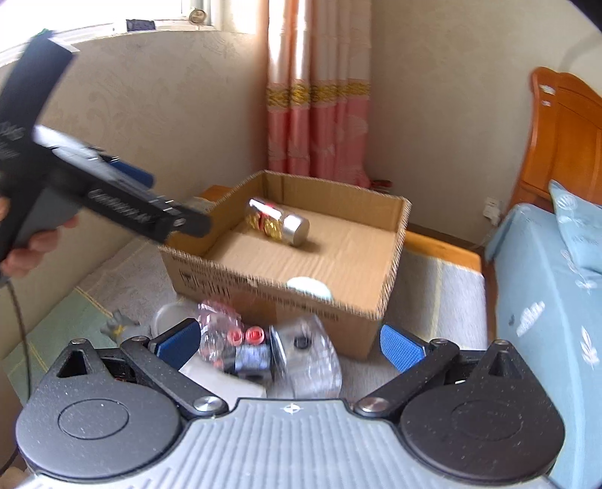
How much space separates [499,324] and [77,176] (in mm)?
1081

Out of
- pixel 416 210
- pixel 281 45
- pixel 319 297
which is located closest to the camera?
pixel 319 297

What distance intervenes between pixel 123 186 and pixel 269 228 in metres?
0.271

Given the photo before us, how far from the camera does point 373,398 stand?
2.27 inches

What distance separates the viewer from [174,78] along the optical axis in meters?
0.414

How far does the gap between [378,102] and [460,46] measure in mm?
493

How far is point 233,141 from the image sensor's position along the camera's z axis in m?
0.646

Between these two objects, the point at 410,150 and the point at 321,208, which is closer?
the point at 321,208

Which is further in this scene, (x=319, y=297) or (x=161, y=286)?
(x=161, y=286)

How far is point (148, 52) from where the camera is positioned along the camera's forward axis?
0.335 meters

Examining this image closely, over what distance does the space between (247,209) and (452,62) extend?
3.739 ft

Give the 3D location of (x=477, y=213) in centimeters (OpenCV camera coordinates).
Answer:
(92.1, -22.2, 115.4)

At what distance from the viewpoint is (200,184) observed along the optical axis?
0.590 metres

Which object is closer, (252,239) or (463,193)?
(252,239)

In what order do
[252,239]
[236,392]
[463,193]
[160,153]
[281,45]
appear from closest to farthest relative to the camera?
[236,392], [252,239], [160,153], [281,45], [463,193]

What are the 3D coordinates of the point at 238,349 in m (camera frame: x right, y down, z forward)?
(-0.051, 0.087, 0.258)

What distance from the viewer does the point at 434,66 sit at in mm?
872

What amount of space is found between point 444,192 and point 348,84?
73.0 cm

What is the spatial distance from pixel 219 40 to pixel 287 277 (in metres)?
0.536

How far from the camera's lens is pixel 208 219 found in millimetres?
200

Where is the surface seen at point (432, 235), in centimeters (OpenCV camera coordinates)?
(73.4, -11.9, 132.3)

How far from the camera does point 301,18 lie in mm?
470

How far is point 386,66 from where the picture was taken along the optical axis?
3.177 feet
